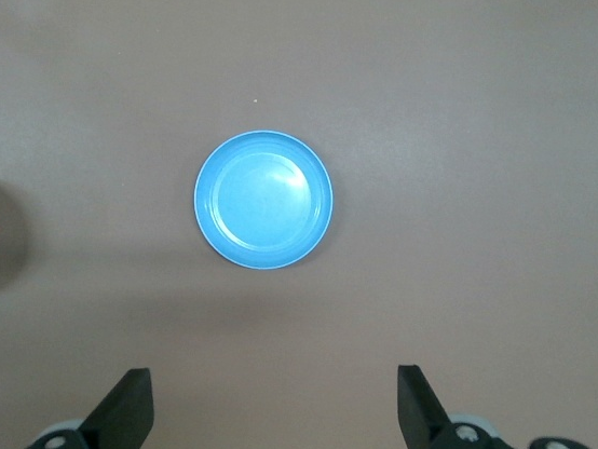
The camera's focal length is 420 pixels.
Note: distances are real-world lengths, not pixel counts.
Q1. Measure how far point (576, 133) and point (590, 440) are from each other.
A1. 47.1 centimetres.

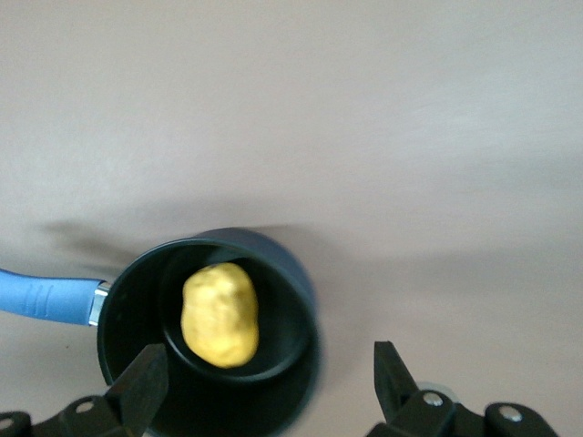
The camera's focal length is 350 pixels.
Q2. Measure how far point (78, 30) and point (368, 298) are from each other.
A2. 35.3 centimetres.

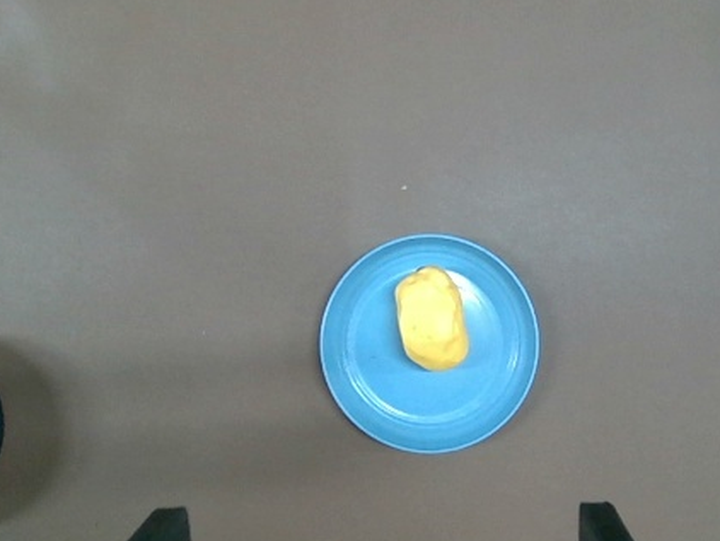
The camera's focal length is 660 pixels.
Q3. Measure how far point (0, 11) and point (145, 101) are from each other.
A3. 16.3 centimetres.

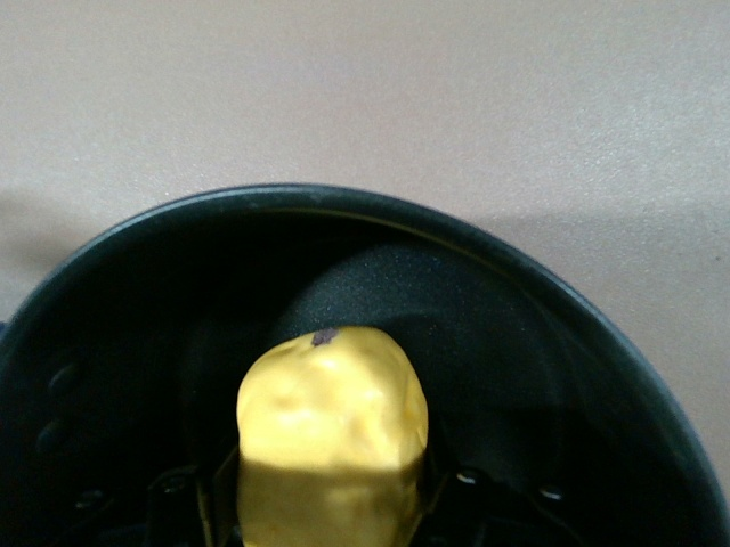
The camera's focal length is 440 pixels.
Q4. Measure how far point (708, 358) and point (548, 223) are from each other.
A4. 7.0 centimetres.

